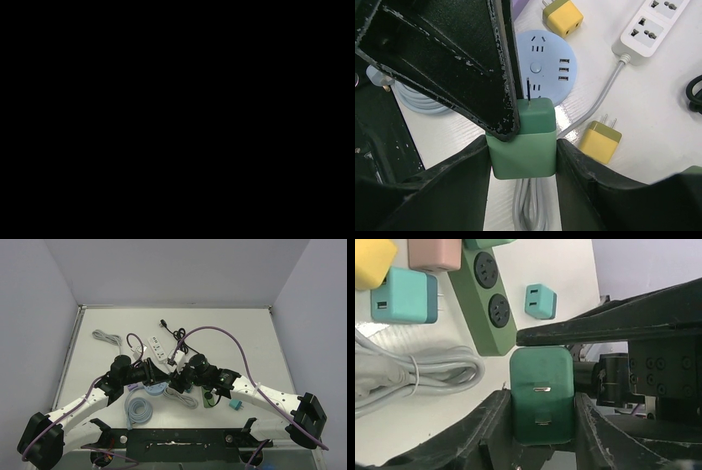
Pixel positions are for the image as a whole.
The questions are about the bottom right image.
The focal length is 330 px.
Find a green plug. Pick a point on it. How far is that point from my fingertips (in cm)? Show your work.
Where the fingertips would meet: at (543, 396), depth ≈ 15.0 cm
Green plug: at (541, 376), depth ≈ 13.3 cm
Forward = object depth - fingertip depth = 13.3 - 15.0 = -1.7 cm
Right of the fingertips ≈ 0.0 cm
Down from the fingertips ≈ -1.0 cm
Total distance = √(forward² + right² + down²) = √((-1.7)² + 0.0² + (-1.0)²) = 2.0 cm
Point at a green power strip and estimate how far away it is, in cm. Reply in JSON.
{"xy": [461, 257], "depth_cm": 30.4}
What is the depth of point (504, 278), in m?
0.408
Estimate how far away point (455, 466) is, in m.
0.067
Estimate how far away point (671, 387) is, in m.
0.178
